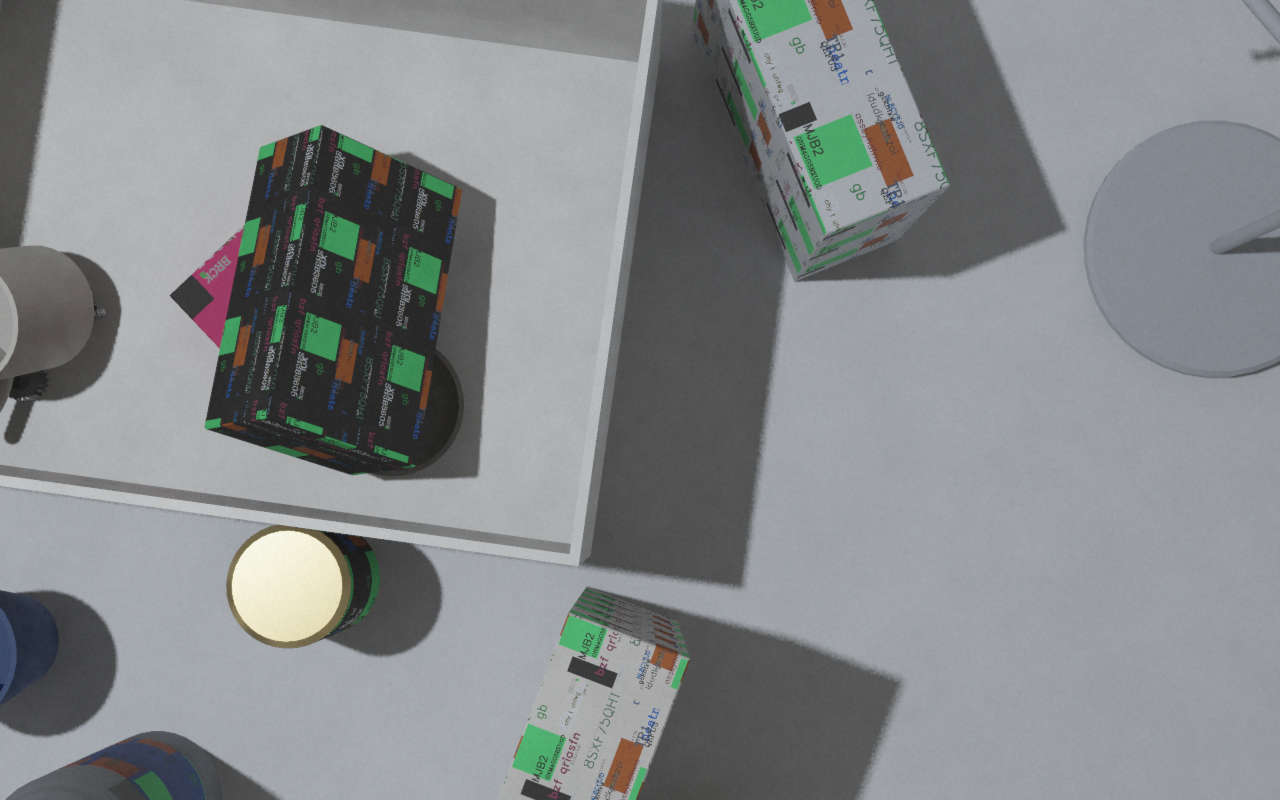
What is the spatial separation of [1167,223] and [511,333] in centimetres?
39.2

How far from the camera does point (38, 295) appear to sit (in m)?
1.049

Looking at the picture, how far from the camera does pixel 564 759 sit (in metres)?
0.839

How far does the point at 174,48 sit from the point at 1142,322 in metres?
0.597

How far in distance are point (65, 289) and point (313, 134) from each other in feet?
0.572

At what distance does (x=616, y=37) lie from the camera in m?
1.091

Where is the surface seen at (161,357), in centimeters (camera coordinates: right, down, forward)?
(-28.4, -2.5, 113.5)

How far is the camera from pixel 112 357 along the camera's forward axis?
3.723ft

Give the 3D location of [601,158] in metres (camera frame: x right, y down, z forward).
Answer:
(-0.023, -0.144, 1.141)

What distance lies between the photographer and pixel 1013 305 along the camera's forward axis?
1.139 meters

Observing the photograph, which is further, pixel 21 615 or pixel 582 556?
pixel 21 615

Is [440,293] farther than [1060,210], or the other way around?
[1060,210]

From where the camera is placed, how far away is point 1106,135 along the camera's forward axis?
3.757ft

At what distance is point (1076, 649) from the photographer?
112.8cm

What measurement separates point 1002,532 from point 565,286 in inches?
11.69

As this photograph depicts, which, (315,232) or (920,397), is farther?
(920,397)

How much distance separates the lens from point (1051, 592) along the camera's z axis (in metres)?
1.130

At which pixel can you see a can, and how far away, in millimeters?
(301, 584), 1009 millimeters
